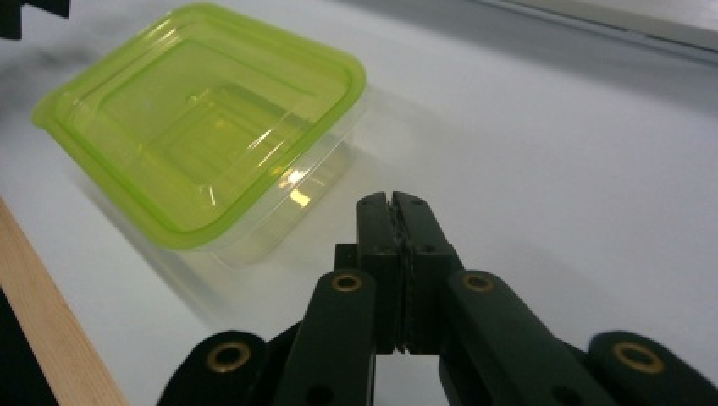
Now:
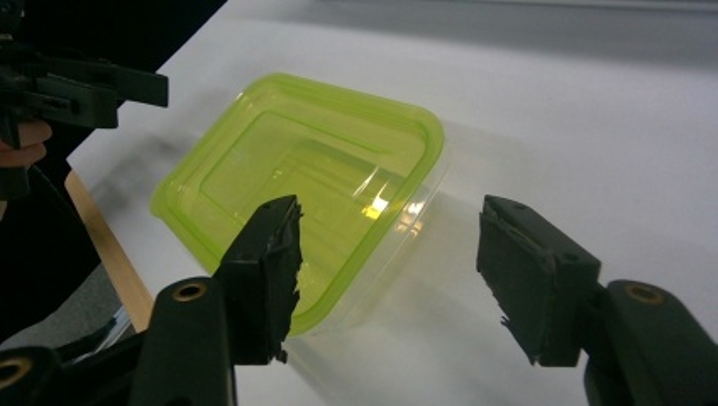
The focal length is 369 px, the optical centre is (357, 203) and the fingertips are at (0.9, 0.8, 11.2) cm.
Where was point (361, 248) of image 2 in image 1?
[258, 183]
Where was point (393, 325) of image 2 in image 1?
[291, 262]
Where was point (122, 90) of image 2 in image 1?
out of view
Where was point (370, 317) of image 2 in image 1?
[270, 255]
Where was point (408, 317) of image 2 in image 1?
[308, 256]
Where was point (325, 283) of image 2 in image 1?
[221, 214]
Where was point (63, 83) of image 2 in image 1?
out of view
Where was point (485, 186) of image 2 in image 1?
[396, 148]
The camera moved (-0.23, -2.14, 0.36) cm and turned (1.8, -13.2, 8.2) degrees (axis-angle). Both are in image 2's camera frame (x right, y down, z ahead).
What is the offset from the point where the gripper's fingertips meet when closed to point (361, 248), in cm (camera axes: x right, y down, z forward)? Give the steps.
In image 1: (258, 183)
Lens distortion: small
Without the rotation = (258, 183) rotated by (-1.8, 13.2, -8.2) degrees = (344, 203)
Disparity in y = 203 − 248 = -45 px
Pixels from centre = 203 − 203 = 0 px
Depth = (focal length × move down − pixels from centre × move ahead) / disparity = (369 × (-2.14) − 0 × 0.36) / (-45) = (-789.66 − 0) / (-45) = -789.66 / (-45) = 17.5 cm
Right of the camera = (x − centre x) × depth / focal length = (361 − 357) × 17.5 / 369 = 0.2 cm
Down from the camera = (y − centre y) × depth / focal length = (248 − 203) × 17.5 / 369 = 2.1 cm
Offset = (right, down, depth) − fingertips = (0.2, 2.1, 17.5) − (0.9, 0.8, 11.2) = (-0.7, 1.3, 6.3) cm
Would the fingertips close on that exact spot? no
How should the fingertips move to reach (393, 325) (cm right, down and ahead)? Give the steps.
In image 1: (291, 262)
Lens distortion: small
Without the rotation = (291, 262) rotated by (-1.8, 13.2, -8.2) degrees = (386, 276)
Disparity in y = 276 − 325 = -49 px
Pixels from centre = 276 − 203 = 73 px
Depth = (focal length × move down − pixels from centre × move ahead) / disparity = (369 × (-2.14) − 73 × 0.36) / (-49) = (-789.66 − 26.28) / (-49) = -815.94 / (-49) = 16.7 cm
Right of the camera = (x − centre x) × depth / focal length = (393 − 357) × 16.7 / 369 = 1.6 cm
Down from the camera = (y − centre y) × depth / focal length = (325 − 203) × 16.7 / 369 = 5.5 cm
Offset = (right, down, depth) − fingertips = (1.6, 5.5, 16.7) − (0.9, 0.8, 11.2) = (0.7, 4.7, 5.5) cm
Would the fingertips close on that exact spot? no
